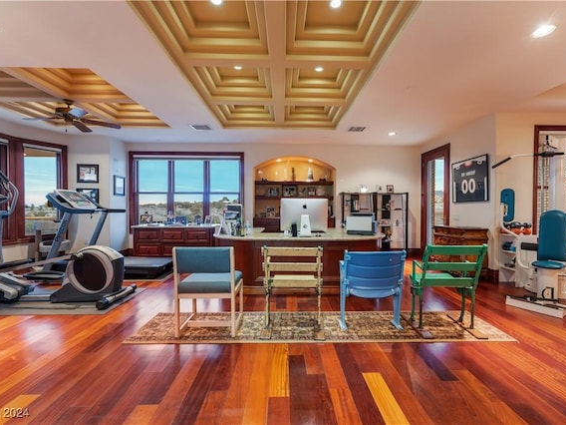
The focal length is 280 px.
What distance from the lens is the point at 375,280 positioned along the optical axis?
9.13ft

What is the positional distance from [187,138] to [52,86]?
2875 mm

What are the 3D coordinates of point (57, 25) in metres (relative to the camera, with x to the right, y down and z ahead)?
(-2.02, -1.68, 2.59)

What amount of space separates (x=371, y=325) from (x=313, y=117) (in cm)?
424

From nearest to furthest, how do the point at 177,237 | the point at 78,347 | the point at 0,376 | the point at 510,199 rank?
1. the point at 0,376
2. the point at 78,347
3. the point at 510,199
4. the point at 177,237

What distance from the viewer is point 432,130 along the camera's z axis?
5813 mm

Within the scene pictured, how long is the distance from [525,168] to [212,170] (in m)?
6.77

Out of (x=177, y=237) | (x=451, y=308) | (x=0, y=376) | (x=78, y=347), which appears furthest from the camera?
(x=177, y=237)

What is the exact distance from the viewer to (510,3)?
2170 millimetres

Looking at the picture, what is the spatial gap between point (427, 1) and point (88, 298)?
4944 mm

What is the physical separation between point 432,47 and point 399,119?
2.42 meters

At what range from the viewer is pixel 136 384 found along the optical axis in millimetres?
2101

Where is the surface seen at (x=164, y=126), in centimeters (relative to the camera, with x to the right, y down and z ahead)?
(-251, -184, 608)

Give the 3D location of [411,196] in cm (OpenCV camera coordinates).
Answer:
(345, -44, 746)

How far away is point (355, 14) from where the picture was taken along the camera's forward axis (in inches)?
114

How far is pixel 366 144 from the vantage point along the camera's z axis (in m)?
7.24

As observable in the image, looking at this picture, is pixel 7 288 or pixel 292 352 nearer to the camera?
pixel 292 352

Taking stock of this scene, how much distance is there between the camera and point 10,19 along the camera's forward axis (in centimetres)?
253

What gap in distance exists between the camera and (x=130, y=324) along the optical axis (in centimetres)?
319

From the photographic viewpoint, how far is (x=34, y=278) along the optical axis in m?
4.71

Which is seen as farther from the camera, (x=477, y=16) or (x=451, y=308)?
(x=451, y=308)

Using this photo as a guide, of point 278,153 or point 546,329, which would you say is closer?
point 546,329

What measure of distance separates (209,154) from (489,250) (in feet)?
21.4
